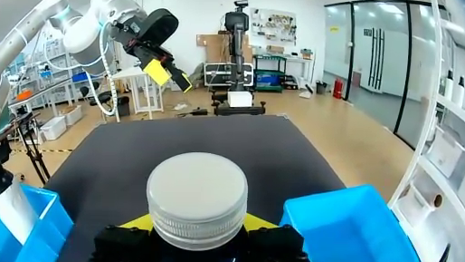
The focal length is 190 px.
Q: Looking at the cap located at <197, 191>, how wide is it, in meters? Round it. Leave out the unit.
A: 0.04
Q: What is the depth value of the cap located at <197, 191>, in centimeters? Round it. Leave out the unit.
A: 7
